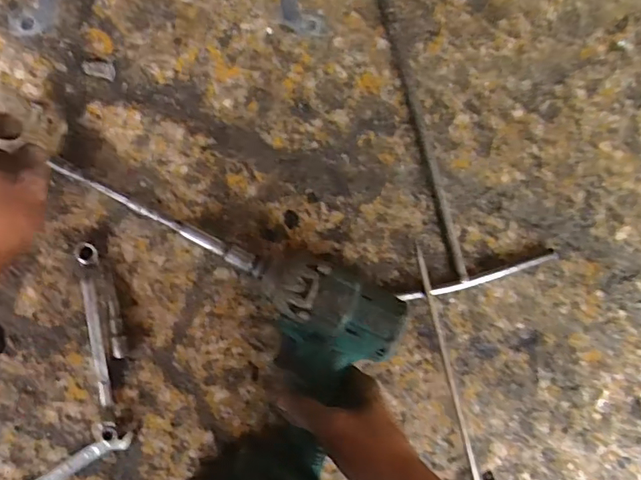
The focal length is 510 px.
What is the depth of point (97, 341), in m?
0.424
